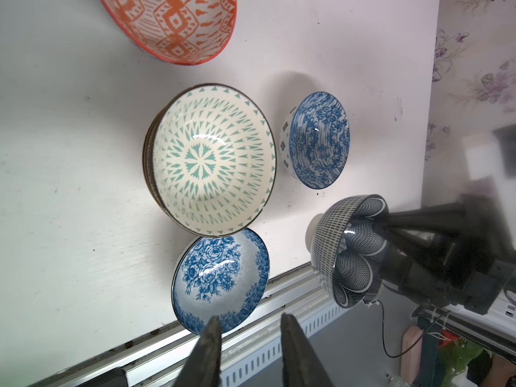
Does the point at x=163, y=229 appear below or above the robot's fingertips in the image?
above
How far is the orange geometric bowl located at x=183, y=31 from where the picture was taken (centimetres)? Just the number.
22.9
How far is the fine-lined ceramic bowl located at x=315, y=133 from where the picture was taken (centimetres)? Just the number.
34.5
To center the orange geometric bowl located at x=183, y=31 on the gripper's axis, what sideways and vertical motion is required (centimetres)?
left by 7.2 and up by 12.7
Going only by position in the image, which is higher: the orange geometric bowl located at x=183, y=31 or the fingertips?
the orange geometric bowl located at x=183, y=31
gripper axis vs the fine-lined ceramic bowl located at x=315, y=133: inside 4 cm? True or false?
false
